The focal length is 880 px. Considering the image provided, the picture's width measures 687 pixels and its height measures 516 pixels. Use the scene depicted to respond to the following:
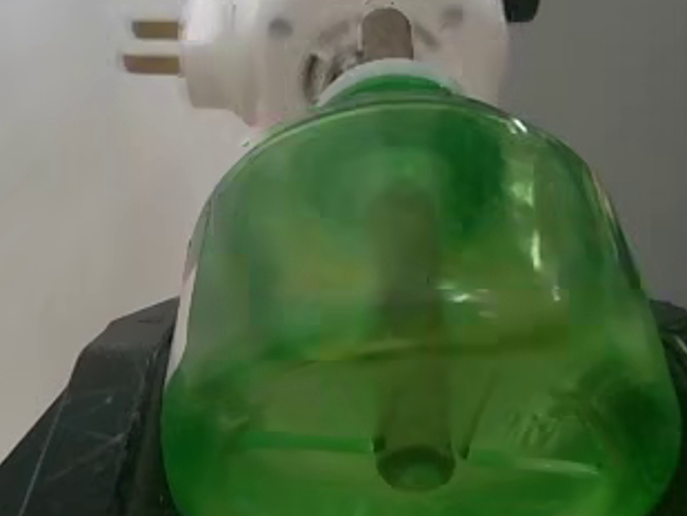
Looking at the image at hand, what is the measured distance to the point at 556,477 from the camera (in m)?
0.067

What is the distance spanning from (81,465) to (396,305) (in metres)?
0.027

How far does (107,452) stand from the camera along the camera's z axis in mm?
67

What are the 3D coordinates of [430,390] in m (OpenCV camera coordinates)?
(0.006, 0.009, 0.063)

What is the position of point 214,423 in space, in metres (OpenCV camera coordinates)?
(-0.010, 0.012, 0.064)

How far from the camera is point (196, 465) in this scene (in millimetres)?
66

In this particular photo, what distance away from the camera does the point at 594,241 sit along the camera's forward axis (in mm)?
72

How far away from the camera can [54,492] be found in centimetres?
6.4

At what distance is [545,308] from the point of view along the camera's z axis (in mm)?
63

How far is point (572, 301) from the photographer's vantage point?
0.213 ft

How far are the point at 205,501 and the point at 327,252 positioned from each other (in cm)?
2.1

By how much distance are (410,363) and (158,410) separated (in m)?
0.025

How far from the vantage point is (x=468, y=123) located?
0.253 feet

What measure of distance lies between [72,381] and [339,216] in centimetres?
2.7

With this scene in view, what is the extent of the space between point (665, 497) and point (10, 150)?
0.296m

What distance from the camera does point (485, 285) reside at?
0.063 meters

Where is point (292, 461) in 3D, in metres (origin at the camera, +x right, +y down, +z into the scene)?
(-0.004, 0.015, 0.065)
